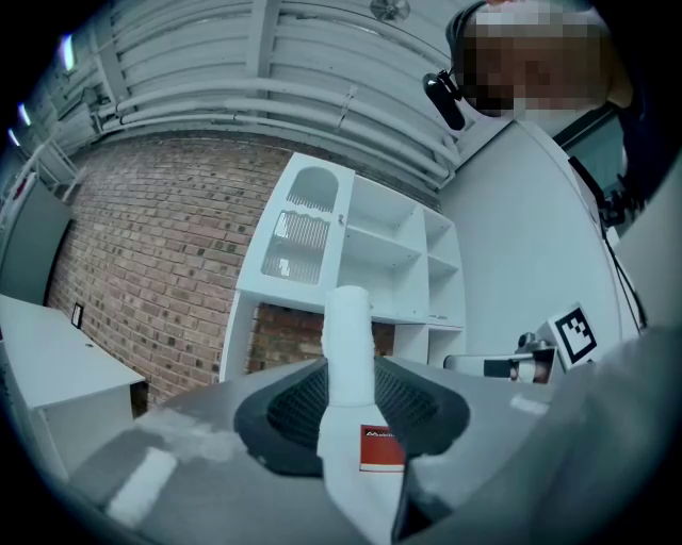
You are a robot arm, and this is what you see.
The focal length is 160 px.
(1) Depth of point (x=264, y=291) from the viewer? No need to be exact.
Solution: 0.43 m.
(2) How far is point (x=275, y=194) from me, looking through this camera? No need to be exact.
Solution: 0.53 m.
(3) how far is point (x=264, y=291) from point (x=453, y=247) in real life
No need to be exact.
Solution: Straight line: 0.99 m.
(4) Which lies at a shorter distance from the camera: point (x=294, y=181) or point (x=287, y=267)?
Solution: The closer one is point (x=287, y=267).
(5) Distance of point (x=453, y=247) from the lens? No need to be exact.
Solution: Point (x=453, y=247) sits about 0.84 m away.
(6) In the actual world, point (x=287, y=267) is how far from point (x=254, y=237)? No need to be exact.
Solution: Close to 0.14 m.
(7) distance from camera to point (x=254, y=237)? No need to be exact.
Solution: Estimated at 0.46 m.
